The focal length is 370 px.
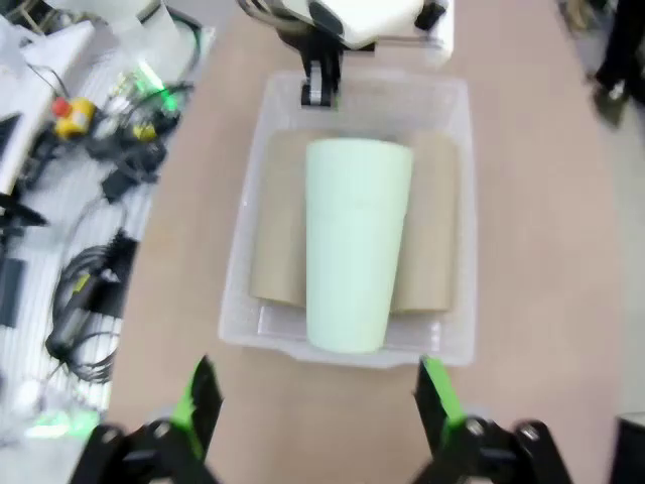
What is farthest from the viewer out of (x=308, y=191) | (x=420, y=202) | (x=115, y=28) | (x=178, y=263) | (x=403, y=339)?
(x=115, y=28)

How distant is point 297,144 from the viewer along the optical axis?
31.5 cm

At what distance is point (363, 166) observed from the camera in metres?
0.243

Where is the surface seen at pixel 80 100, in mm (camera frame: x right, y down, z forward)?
(-532, -337, 620)

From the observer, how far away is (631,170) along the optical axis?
119.1 cm

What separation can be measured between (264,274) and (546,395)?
12.17 inches

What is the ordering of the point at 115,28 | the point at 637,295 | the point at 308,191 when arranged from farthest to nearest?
the point at 637,295 > the point at 115,28 > the point at 308,191

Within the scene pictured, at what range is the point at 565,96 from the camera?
403 mm

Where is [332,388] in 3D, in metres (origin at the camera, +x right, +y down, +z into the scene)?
(0.008, 0.130, 0.341)

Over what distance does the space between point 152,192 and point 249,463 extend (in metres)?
0.478

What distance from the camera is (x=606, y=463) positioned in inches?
10.73

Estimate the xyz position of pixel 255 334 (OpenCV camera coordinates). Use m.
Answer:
(-0.070, 0.081, 0.362)

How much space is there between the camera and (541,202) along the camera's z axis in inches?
14.50

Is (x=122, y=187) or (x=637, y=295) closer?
(x=122, y=187)

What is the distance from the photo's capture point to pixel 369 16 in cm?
20.1

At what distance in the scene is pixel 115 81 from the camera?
61.5 centimetres

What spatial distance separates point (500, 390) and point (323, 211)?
0.251m

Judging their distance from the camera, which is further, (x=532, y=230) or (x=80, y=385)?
(x=80, y=385)

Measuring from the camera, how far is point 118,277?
1.775ft

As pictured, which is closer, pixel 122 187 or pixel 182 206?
pixel 182 206

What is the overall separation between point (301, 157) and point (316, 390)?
0.720ft

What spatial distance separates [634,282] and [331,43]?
1479mm

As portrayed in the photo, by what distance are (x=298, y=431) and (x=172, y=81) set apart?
2.204 ft
